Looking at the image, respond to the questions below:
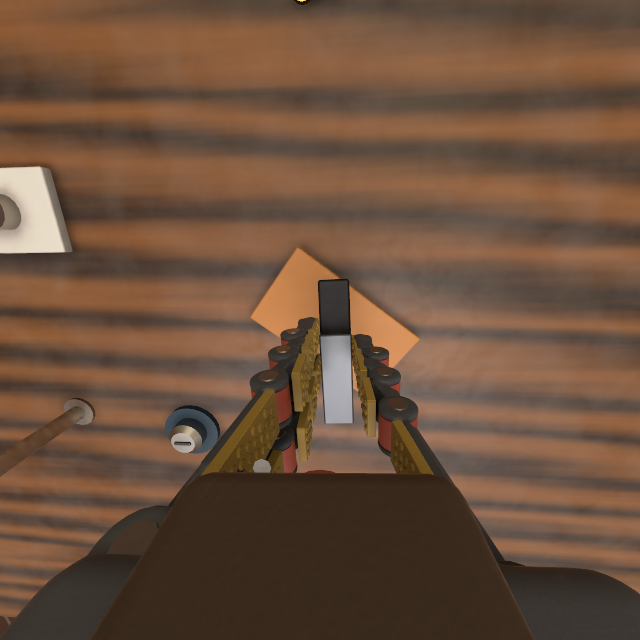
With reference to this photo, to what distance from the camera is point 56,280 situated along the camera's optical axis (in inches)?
10.34

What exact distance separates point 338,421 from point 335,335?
0.068 m

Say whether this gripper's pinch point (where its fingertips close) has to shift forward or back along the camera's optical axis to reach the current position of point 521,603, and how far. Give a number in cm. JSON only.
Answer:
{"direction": "back", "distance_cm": 13.2}

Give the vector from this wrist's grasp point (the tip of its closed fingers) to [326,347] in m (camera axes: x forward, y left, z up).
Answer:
(0.015, 0.005, 0.006)

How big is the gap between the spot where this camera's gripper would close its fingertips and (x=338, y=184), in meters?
0.149

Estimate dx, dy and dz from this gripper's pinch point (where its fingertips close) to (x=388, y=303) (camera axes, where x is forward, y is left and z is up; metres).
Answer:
(0.083, -0.054, 0.040)

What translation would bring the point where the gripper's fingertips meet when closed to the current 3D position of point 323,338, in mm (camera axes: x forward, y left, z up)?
(13, 7, 12)

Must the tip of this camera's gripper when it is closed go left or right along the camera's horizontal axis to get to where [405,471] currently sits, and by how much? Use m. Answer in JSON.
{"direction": "right", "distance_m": 0.017}

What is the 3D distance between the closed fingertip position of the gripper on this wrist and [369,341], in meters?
0.024

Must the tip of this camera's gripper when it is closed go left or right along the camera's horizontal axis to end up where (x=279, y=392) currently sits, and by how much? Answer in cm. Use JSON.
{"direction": "left", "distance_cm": 2.5}

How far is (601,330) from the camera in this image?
0.246 meters

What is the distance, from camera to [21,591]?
415mm

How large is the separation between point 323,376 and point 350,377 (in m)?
0.019

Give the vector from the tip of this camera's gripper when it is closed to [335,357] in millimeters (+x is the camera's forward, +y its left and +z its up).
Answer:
(17, -1, -1)

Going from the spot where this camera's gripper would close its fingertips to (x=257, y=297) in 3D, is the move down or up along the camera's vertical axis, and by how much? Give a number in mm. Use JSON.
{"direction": "up", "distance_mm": 46}

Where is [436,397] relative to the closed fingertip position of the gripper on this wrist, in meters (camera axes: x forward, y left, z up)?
(0.109, -0.110, -0.055)

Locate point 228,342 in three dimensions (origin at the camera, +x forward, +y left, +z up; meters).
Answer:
(0.271, 0.092, -0.023)

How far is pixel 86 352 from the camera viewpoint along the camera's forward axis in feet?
0.933

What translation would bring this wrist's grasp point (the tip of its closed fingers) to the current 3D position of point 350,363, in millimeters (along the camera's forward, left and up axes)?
(18, -11, -5)

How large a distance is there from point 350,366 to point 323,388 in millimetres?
26
